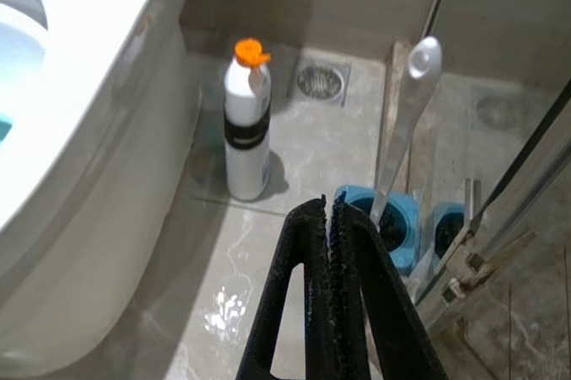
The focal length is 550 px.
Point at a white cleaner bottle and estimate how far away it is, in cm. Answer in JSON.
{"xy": [249, 72], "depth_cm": 63.7}
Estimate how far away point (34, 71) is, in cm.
55.0
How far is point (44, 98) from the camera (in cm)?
40.5
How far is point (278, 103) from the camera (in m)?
0.941
